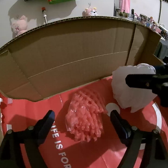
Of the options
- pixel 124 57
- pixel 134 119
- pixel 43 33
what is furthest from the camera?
pixel 124 57

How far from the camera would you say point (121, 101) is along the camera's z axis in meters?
0.142

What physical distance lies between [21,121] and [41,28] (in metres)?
0.155

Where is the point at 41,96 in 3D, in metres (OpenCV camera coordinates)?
(-0.091, 0.027, 0.161)

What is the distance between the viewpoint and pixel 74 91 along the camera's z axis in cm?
17.9

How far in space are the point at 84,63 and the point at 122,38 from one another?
8.9cm

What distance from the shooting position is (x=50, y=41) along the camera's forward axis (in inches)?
3.63

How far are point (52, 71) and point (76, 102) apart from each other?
0.064 m

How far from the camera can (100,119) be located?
0.331 ft

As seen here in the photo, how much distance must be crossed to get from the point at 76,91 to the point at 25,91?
10.7 centimetres

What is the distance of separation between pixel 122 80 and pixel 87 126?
0.101m

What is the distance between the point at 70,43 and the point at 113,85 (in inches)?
4.34

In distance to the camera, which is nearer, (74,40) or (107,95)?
(74,40)

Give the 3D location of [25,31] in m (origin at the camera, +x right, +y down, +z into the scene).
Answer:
(-0.560, -0.520, 0.532)

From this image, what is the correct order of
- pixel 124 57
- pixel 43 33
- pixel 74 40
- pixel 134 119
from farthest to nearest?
pixel 124 57
pixel 134 119
pixel 74 40
pixel 43 33

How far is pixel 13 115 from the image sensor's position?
0.105 metres

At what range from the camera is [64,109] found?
6.03 inches

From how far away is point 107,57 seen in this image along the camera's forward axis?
0.502 feet

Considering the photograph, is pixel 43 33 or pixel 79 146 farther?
pixel 79 146

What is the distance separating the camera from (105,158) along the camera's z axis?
3.72 inches

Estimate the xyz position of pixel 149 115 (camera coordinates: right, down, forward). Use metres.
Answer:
(0.149, 0.067, 0.136)

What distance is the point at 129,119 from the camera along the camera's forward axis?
13.6 centimetres

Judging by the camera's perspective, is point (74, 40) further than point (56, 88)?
No
